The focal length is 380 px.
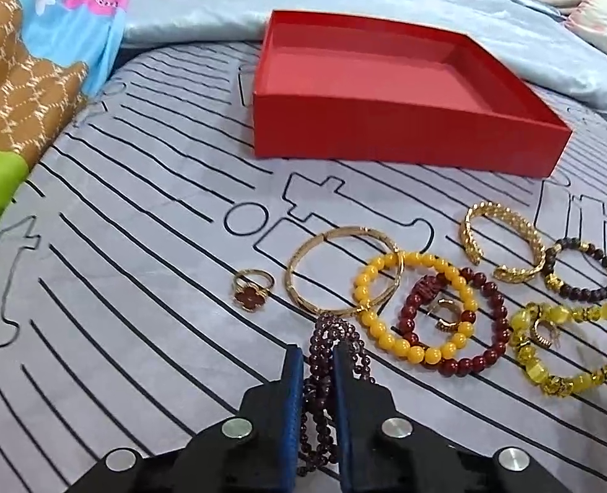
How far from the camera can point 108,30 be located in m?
0.365

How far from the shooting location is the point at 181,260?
0.194m

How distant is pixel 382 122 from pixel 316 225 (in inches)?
3.26

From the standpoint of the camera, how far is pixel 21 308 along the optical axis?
0.163 metres

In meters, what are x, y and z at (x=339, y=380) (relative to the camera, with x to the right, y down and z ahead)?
(0.010, 0.036, 0.097)

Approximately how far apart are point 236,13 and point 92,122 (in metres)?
0.226

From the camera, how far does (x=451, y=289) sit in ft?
0.635

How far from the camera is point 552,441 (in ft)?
0.442

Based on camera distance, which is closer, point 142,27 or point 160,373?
point 160,373

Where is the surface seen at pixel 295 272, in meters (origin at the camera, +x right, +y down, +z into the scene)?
(-0.004, 0.013, 0.195)

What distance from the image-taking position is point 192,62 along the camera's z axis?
374mm

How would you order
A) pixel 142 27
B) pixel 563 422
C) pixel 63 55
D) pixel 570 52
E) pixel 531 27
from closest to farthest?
pixel 563 422 < pixel 63 55 < pixel 142 27 < pixel 570 52 < pixel 531 27

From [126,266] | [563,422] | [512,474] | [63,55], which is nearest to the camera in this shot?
[512,474]

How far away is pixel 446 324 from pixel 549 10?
1.277 m

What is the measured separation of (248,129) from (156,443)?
226mm

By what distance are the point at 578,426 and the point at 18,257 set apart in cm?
32.4

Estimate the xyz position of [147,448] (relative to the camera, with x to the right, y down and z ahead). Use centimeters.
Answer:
(-6.4, 8.1, 12.9)

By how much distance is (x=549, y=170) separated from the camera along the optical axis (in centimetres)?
26.2

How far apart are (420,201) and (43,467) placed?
0.837ft

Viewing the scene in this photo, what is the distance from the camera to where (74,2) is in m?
0.383

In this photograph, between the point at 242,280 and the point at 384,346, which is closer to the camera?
the point at 384,346

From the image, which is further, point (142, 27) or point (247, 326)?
point (142, 27)

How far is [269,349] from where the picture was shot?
165 millimetres
